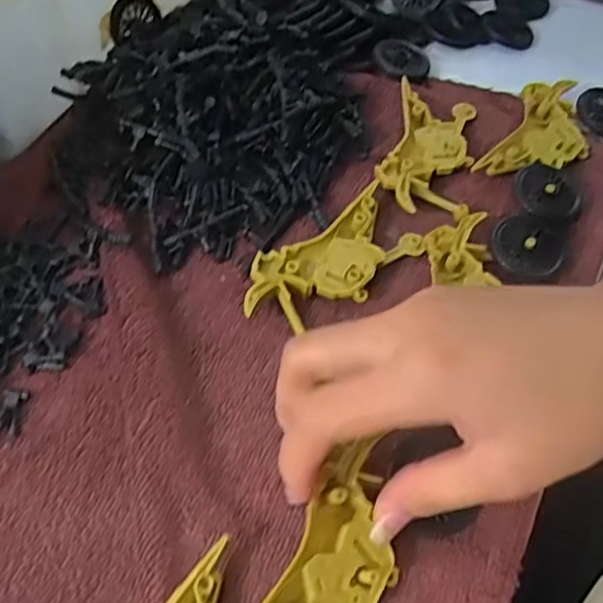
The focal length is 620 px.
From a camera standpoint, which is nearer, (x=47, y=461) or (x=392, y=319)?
(x=392, y=319)

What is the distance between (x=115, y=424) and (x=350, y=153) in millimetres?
201

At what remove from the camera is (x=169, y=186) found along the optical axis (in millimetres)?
340

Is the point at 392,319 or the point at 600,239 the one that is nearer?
the point at 392,319

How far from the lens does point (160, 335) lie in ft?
0.935

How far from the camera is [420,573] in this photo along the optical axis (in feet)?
0.758

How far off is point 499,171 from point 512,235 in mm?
49

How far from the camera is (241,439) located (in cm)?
26.5

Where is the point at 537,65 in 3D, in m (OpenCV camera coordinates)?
(0.174, -0.174, 0.461)

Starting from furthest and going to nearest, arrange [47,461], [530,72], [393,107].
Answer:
[530,72] → [393,107] → [47,461]

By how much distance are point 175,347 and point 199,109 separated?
14.8 centimetres

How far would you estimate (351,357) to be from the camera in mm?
208

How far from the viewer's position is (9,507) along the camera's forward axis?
24.7 centimetres

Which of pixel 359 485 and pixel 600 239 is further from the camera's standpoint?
pixel 600 239

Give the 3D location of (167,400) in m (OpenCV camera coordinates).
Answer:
(-0.057, 0.042, 0.263)

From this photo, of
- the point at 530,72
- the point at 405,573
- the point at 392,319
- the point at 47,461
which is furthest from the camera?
the point at 530,72

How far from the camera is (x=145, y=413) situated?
259 millimetres

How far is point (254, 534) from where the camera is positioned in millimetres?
241

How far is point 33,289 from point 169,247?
2.69 inches

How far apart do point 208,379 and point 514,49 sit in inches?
12.57

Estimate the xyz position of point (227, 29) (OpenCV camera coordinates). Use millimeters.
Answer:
(-44, -161, 376)

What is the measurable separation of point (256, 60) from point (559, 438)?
0.267 metres

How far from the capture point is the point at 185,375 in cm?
27.8
